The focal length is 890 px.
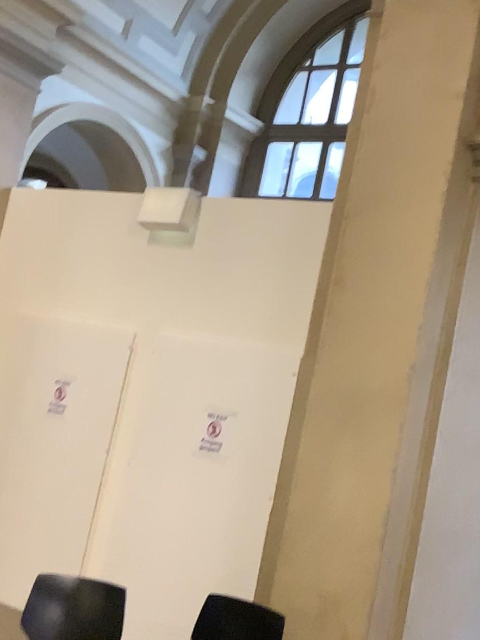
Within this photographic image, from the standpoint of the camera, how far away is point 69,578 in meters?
4.16

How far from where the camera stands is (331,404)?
4.37 m

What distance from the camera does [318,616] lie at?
4.16 m

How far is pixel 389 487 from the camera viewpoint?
4059 millimetres

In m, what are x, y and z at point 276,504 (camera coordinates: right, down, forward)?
(0.19, 0.93, 4.50)

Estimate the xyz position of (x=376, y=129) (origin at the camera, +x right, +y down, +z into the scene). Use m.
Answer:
(0.71, -0.98, 4.56)

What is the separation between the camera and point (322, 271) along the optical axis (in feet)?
15.1

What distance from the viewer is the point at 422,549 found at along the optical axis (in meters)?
4.20

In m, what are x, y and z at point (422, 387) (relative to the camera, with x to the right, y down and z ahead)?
(0.86, 0.32, 4.16)

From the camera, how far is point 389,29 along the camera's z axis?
181 inches

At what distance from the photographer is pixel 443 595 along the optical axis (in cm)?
435

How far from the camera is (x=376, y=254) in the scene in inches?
172
